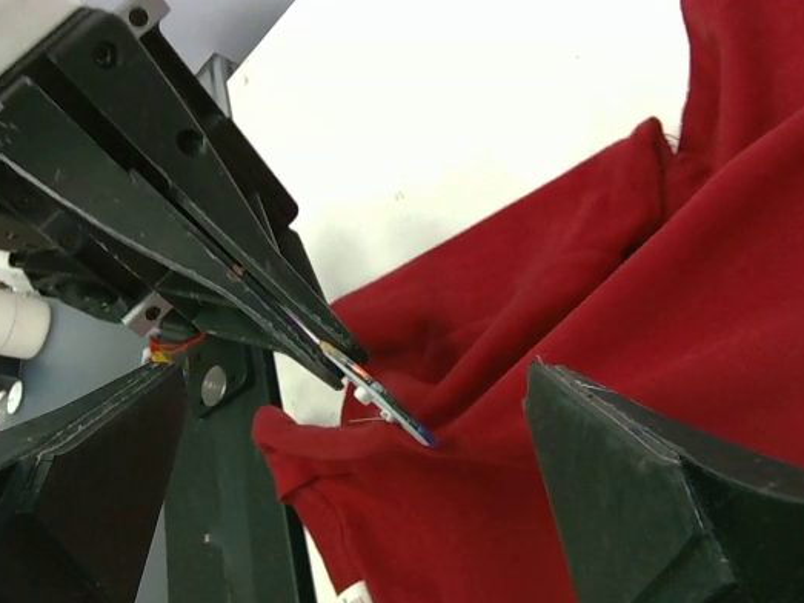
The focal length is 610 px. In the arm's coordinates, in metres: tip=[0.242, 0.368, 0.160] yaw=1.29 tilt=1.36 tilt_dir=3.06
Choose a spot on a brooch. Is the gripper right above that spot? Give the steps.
Brooch: at (386, 402)
Going straight down, the gripper lands at: (590, 434)
Offset right in the image ≈ -0.003 m
Offset up in the image ≈ -0.007 m (as if seen from straight overhead; perspective puts the point's pixel above the landing spot)
Image right, in the arm's axes = (cos(yaw), sin(yaw)) = (cos(1.29), sin(1.29)) = (0.277, 0.961)
Image up, in the arm's axes = (-sin(yaw), cos(yaw)) = (-0.961, 0.277)
Move = offset right * image right + offset up * image up = -0.003 * (0.277, 0.961) + (-0.007) * (-0.961, 0.277) = (0.006, -0.005) m
New position = tip + move = (0.242, 0.368) + (0.006, -0.005) = (0.248, 0.363) m
Distance to move = sqrt(0.006^2 + (-0.005)^2) = 0.008 m
Lined up (within 0.02 m)? 0.008 < 0.02, so yes
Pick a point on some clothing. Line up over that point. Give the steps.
Clothing: at (667, 316)
Going straight down, the gripper lands at: (590, 434)
Offset right in the image ≈ 0.041 m
Offset up in the image ≈ 0.041 m
Image right, in the arm's axes = (cos(yaw), sin(yaw)) = (cos(1.29), sin(1.29)) = (0.277, 0.961)
Image up, in the arm's axes = (-sin(yaw), cos(yaw)) = (-0.961, 0.277)
Move = offset right * image right + offset up * image up = 0.041 * (0.277, 0.961) + 0.041 * (-0.961, 0.277) = (-0.028, 0.051) m
New position = tip + move = (0.242, 0.368) + (-0.028, 0.051) = (0.214, 0.419) m
Distance to move = sqrt((-0.028)^2 + 0.051^2) = 0.058 m
Lined up before moving (within 0.02 m)? 0.058 >= 0.02, so no
